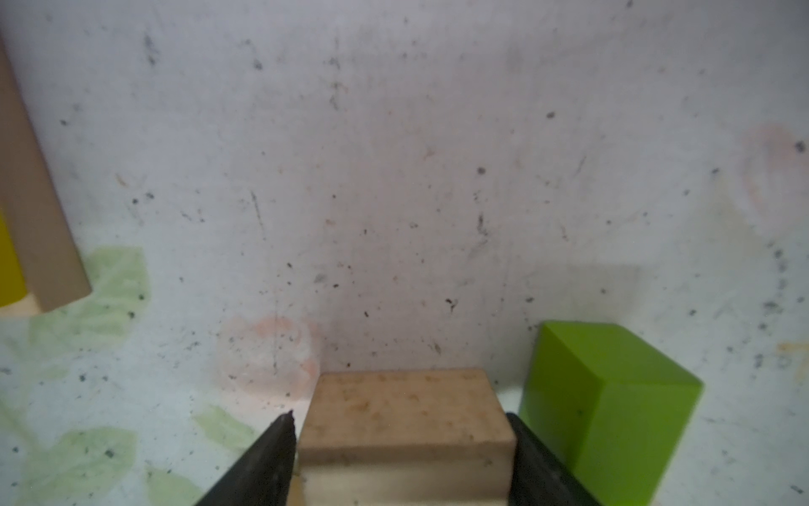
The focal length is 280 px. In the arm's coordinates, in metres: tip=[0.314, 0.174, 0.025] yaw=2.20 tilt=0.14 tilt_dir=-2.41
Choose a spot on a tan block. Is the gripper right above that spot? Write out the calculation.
Tan block: at (408, 438)
Spot straight below the gripper: (393, 431)
Error right in the picture ≈ 0.005 m
Error up in the picture ≈ 0.012 m, after correcting for the viewing angle (in raw pixels, the point is below the landing spot)
Picture right, in the arm's axes = (cos(yaw), sin(yaw)) = (cos(2.20), sin(2.20)) = (-0.589, 0.808)
Picture up, in the arm's axes = (-sin(yaw), cos(yaw)) = (-0.808, -0.589)
Move = error right × picture right + error up × picture up = 0.005 × (-0.589, 0.808) + 0.012 × (-0.808, -0.589) = (-0.013, -0.003) m
Target = tip + move = (0.314, 0.174) + (-0.013, -0.003) = (0.301, 0.171) m
Length of the move = √((-0.013)² + (-0.003)²) = 0.013 m
Lined up (within 0.02 m)? 0.013 < 0.02, so yes
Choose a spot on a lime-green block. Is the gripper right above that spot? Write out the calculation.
Lime-green block: at (611, 397)
Spot straight below the gripper: (393, 431)
Error right in the picture ≈ 0.058 m
Error up in the picture ≈ 0.024 m
Picture right, in the arm's axes = (cos(yaw), sin(yaw)) = (cos(2.20), sin(2.20)) = (-0.589, 0.808)
Picture up, in the arm's axes = (-sin(yaw), cos(yaw)) = (-0.808, -0.589)
Move = error right × picture right + error up × picture up = 0.058 × (-0.589, 0.808) + 0.024 × (-0.808, -0.589) = (-0.054, 0.033) m
Target = tip + move = (0.314, 0.174) + (-0.054, 0.033) = (0.260, 0.207) m
Length of the move = √((-0.054)² + 0.033²) = 0.063 m
Lined up (within 0.02 m)? 0.063 ≥ 0.02, so no
